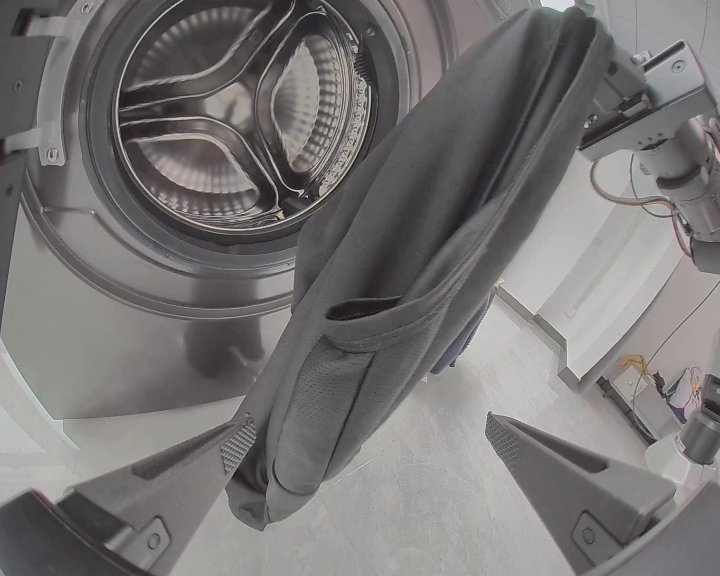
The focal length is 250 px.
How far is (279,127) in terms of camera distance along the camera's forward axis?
42.9 cm

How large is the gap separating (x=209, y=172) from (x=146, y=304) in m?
0.32

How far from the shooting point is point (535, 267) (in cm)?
194.3

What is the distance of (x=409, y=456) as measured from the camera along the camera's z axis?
1.607 feet

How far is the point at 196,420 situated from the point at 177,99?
0.56 metres

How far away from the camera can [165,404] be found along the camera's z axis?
0.32 m

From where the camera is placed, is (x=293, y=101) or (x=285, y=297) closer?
(x=285, y=297)

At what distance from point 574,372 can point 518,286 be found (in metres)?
0.99

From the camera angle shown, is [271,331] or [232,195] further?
[232,195]

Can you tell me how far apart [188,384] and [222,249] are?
0.762 feet

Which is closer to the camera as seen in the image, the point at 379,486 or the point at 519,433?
the point at 519,433

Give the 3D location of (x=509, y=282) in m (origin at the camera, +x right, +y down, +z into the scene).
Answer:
(1.417, -0.061, 2.108)

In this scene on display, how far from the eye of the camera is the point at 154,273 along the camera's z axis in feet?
0.69

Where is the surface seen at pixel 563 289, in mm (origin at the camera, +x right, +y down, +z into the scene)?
(1950, 1, 1937)

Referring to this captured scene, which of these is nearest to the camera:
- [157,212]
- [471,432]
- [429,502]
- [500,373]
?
[157,212]

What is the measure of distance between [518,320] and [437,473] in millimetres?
1881

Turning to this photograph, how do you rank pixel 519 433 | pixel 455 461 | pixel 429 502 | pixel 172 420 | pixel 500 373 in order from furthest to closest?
pixel 500 373, pixel 455 461, pixel 429 502, pixel 172 420, pixel 519 433

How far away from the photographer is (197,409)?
0.37 m

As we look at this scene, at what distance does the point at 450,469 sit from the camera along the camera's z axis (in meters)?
0.49

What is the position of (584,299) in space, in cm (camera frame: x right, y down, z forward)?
(213.6, 9.9, 182.5)

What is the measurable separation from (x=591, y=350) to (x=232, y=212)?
1995mm

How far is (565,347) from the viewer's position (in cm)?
173.7

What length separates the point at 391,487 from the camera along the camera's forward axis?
0.41 metres
